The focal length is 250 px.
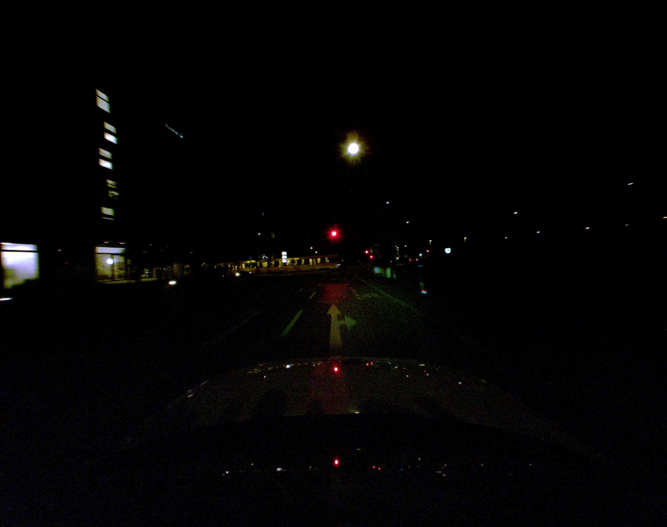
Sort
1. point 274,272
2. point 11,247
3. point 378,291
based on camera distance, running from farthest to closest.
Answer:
1. point 274,272
2. point 11,247
3. point 378,291

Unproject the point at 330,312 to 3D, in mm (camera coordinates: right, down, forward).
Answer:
(-253, 1559, 7768)

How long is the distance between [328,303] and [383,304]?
2099mm

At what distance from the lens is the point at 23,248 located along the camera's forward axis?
20.4m

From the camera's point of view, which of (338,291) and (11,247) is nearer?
(338,291)

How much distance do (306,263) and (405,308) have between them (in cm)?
4841

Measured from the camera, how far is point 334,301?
10.0m

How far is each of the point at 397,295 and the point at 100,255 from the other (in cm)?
2880

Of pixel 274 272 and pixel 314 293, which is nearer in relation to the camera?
pixel 314 293

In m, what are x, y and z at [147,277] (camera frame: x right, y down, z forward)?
(-22.32, 1.79, 29.26)

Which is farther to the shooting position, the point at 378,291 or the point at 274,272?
the point at 274,272

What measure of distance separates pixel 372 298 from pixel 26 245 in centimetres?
2860

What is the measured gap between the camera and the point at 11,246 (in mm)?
20385

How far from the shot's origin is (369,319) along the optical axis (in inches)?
269

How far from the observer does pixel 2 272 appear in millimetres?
17383

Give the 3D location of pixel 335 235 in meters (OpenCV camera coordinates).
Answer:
(-0.38, -3.88, 37.00)

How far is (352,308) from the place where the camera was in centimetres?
852

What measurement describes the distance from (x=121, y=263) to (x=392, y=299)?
96.6 feet

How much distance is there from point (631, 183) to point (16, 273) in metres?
72.1

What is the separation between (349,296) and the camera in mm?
11514

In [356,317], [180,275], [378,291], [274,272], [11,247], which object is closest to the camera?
[356,317]

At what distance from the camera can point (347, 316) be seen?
721 cm

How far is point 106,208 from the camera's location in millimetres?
24621
